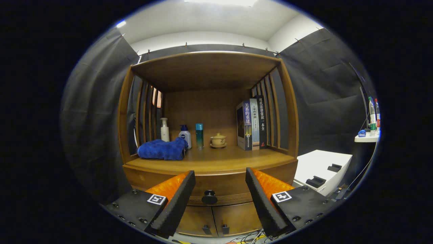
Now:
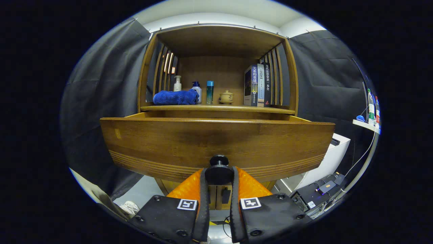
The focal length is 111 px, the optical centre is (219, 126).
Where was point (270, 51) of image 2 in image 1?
[263, 78]
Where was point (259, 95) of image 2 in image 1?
[254, 137]
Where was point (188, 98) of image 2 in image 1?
[174, 155]
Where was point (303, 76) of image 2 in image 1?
[297, 95]
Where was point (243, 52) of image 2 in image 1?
[233, 84]
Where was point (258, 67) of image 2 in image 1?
[250, 103]
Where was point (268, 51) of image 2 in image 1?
[261, 79]
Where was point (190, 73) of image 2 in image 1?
[177, 112]
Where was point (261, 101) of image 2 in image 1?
[257, 144]
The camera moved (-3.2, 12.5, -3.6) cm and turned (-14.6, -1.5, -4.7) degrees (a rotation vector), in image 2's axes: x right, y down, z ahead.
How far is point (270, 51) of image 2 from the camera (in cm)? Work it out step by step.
In image 1: (263, 78)
Lens distortion: too large to triangulate
Depth ≈ 41.8 cm
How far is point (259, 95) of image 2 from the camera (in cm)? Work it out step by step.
In image 1: (254, 137)
Lens distortion: too large to triangulate
Depth ≈ 50.2 cm
